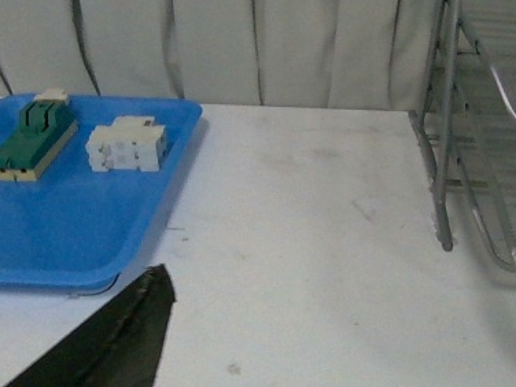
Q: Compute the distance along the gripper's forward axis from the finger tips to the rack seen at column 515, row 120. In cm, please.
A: 26.3
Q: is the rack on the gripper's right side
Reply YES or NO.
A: YES
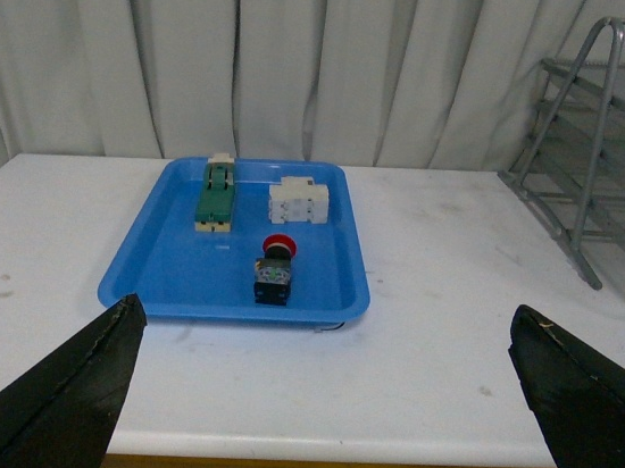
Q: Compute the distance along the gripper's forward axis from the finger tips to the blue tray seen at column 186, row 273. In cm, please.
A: 32.2
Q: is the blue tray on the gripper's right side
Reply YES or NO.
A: NO
